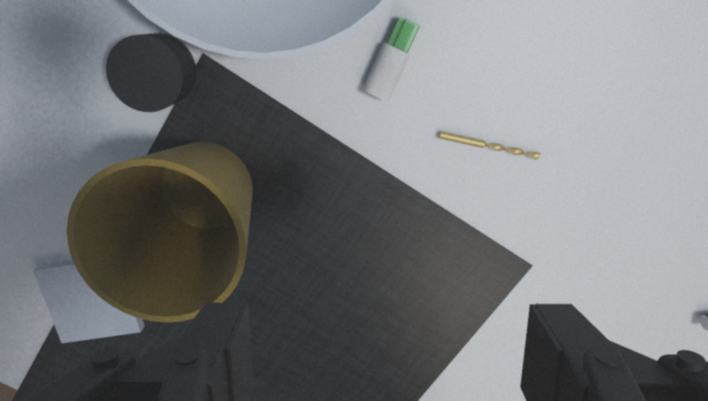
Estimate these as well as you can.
### Let me know the depth of the cup at 164,230. Reply in plain English.
The photo places the cup at 164,230 at a depth of 11.8 inches.

### Tell me how far into the scene the tile at 80,306 sits, measured from the camera. Reply in plain English.
The estimated depth of the tile at 80,306 from the camera is 13.1 inches.

### Let me know the depth of the plug at 391,60. Reply in plain English.
The range from the camera to the plug at 391,60 is 11.0 inches.

### Tell me how far into the scene the cap at 150,71 sits, measured from the camera. Reply in plain English.
The photo places the cap at 150,71 at a depth of 10.5 inches.

### Judge whether the spot at pixel 699,257 lies more than 5 inches away from the camera. Return a boolean.
true

### How far off is the spot at pixel 300,91 from whoever took this picture? Reply in plain English.
The camera sees the spot at pixel 300,91 at a depth of 11.7 inches.

